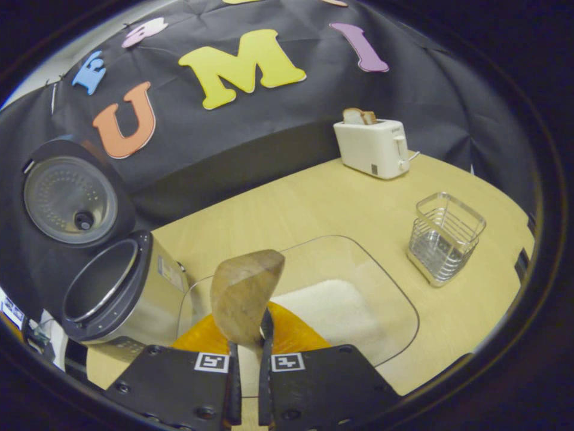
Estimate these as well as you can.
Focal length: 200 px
the point at (254, 242)/the point at (187, 219) farther from lens = point at (187, 219)
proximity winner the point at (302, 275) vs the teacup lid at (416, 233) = not visible
